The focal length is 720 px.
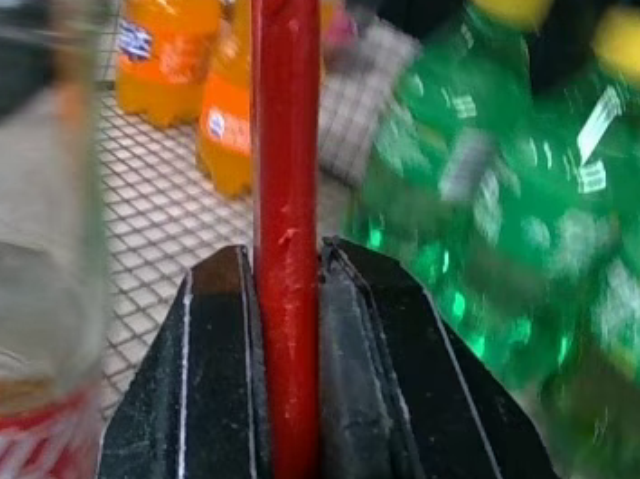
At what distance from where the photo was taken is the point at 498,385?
0.071 m

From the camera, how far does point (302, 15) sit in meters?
0.074

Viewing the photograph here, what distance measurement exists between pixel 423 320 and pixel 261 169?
0.075 ft

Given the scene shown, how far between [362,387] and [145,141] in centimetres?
40.6

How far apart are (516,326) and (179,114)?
0.261 meters

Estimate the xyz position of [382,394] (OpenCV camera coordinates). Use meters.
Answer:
(0.006, 0.014, 0.069)

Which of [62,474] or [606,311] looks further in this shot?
[606,311]

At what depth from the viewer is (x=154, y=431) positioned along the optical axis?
0.064 meters

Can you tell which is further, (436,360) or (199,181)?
(199,181)

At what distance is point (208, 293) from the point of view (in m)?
0.077

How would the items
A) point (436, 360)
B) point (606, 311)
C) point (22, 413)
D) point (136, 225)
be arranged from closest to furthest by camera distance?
1. point (436, 360)
2. point (22, 413)
3. point (606, 311)
4. point (136, 225)

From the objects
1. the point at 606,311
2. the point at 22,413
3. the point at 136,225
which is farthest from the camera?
the point at 136,225

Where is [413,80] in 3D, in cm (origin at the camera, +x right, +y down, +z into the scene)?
(3.9, -6.8, 31.1)

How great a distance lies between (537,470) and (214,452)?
0.028 metres

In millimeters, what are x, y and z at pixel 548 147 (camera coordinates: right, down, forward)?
(84, -35, 280)

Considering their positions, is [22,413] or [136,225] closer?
[22,413]

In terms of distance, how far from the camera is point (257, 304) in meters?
0.077

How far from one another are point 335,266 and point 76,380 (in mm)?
63

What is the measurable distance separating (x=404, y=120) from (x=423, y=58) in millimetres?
27

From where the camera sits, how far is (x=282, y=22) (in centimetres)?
7.4

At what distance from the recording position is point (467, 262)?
1.043ft

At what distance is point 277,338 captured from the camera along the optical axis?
0.076 metres

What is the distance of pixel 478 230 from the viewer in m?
0.305
